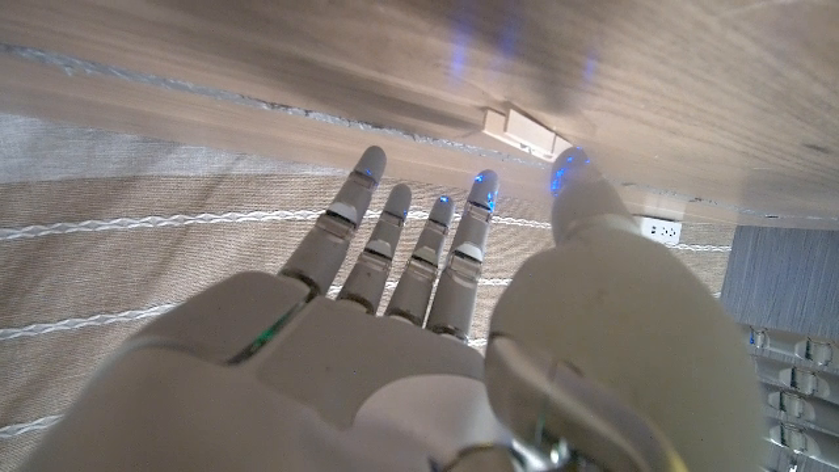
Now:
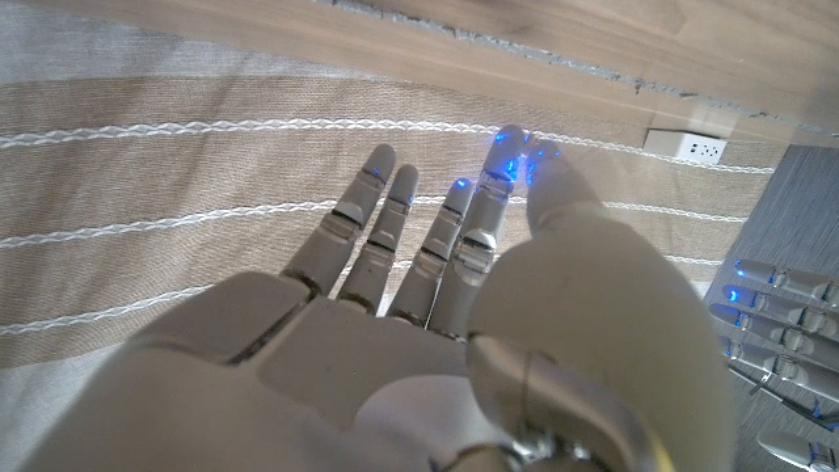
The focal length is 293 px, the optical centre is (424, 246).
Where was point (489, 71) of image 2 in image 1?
[454, 168]
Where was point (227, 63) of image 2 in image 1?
[218, 164]
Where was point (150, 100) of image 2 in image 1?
[137, 196]
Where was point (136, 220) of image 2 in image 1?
[97, 314]
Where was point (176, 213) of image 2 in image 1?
[142, 304]
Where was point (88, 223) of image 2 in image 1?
[41, 318]
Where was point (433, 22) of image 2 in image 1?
[394, 130]
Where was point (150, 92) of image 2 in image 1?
[139, 189]
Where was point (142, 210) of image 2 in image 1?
[105, 303]
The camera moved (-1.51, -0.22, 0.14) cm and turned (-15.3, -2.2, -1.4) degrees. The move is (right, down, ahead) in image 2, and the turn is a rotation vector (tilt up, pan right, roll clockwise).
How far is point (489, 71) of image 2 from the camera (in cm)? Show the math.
Same point in image 1: (454, 168)
Lens distortion: small, but non-square pixels can throw off triangulation
Depth: about 27.5 cm
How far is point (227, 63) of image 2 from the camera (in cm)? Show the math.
Same point in image 1: (218, 164)
Lens distortion: small, but non-square pixels can throw off triangulation
Depth: about 35.6 cm
